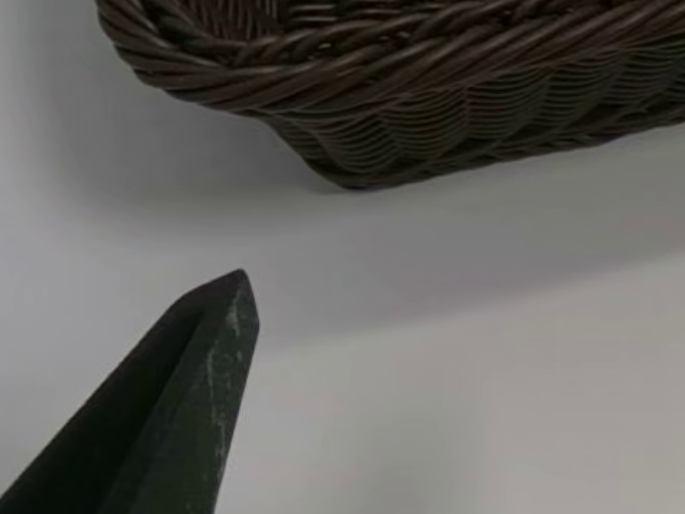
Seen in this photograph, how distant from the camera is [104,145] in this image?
334mm

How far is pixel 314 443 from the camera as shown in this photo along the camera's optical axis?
269mm

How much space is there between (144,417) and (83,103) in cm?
26.6

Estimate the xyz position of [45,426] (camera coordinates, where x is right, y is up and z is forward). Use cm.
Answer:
(-8.3, -4.9, 28.6)

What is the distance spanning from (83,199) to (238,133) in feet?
0.175

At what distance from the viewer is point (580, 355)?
26.9 cm

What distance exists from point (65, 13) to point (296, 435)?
0.613 ft

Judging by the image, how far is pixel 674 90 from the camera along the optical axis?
0.276 metres

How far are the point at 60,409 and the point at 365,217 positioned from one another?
0.106m

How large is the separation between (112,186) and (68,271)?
1.28 inches

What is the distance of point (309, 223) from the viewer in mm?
307

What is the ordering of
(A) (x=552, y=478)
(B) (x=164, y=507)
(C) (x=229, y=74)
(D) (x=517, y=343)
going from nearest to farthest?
(B) (x=164, y=507) → (C) (x=229, y=74) → (A) (x=552, y=478) → (D) (x=517, y=343)

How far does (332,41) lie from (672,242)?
134mm

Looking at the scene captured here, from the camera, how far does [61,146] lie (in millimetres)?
336

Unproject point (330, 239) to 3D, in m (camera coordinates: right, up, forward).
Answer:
(-0.002, 0.005, 0.302)

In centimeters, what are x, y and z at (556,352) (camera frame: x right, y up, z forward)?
(6.4, -2.8, 27.0)

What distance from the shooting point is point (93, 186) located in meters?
0.326

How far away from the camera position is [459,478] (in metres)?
0.256

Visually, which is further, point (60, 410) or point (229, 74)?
point (60, 410)

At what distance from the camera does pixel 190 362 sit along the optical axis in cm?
10.4

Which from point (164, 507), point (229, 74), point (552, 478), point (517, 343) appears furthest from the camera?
point (517, 343)

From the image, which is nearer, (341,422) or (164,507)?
(164,507)

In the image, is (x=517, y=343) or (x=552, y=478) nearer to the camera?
(x=552, y=478)
